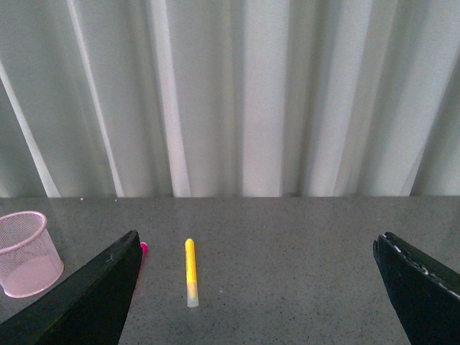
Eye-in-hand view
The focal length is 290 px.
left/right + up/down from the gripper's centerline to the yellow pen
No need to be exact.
Translate 7 cm to the left and 29 cm down.
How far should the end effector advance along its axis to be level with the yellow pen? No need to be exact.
25 cm more.
